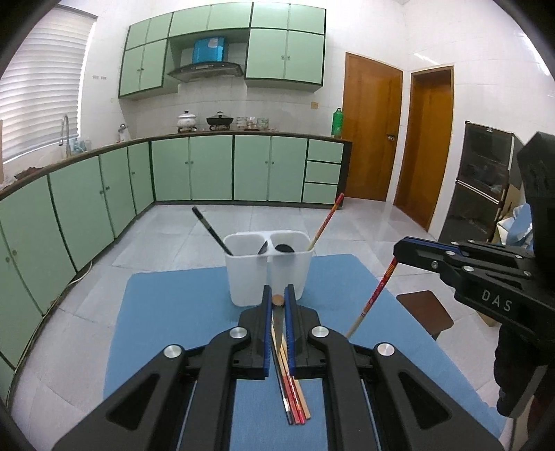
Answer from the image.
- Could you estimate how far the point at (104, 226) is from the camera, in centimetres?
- 121.5 centimetres
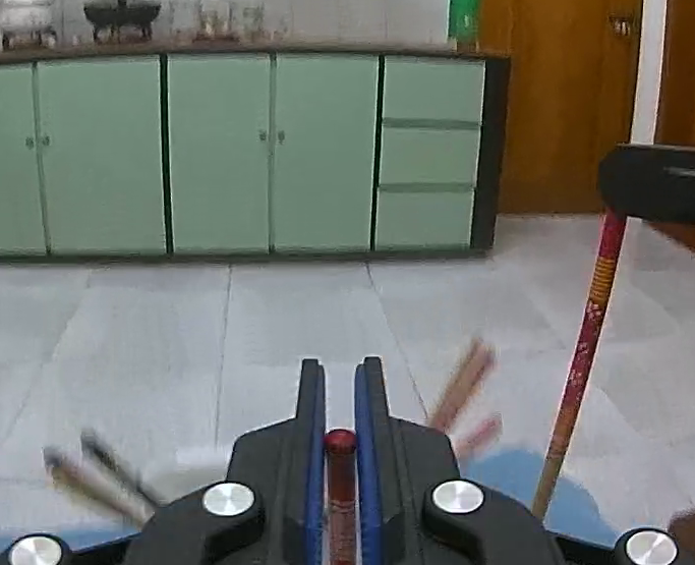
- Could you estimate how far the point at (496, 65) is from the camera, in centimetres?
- 202.4 centimetres
